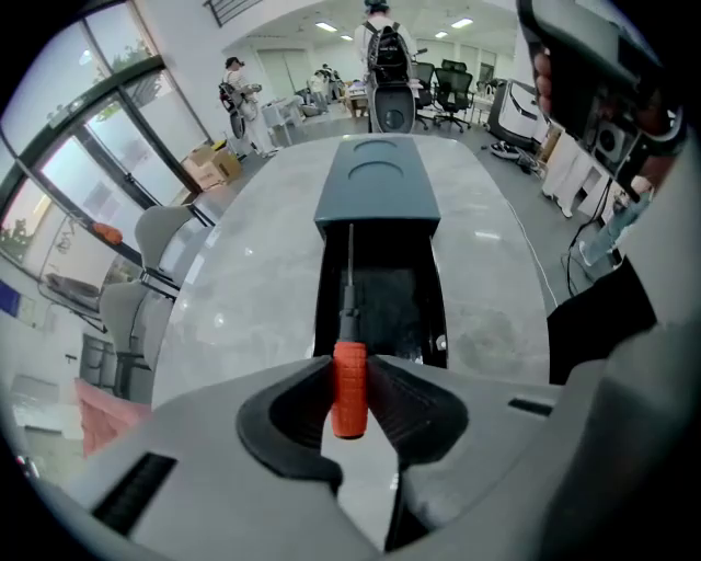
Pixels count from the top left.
- Measure how far the point at (398, 331) and the box seen at (378, 302) are from each other. Measure in centimetres. Tell me briefly. (Use 'n/a' if it's out of view.)
- Roughly 4.0 centimetres in a straight line.
- Estimate depth: the screwdriver. Measure in centimetres. Tell me briefly. (Use 'n/a' if it's out of view.)
- I'd estimate 9.0 centimetres.
- Compute the norm of the vector from the point at (387, 217) to the point at (459, 197). Measure in centimetres. Tell me briefly.
- approx 20.2 centimetres
- 10 centimetres — is the point at (290, 282) closer than that to the camera?
- no
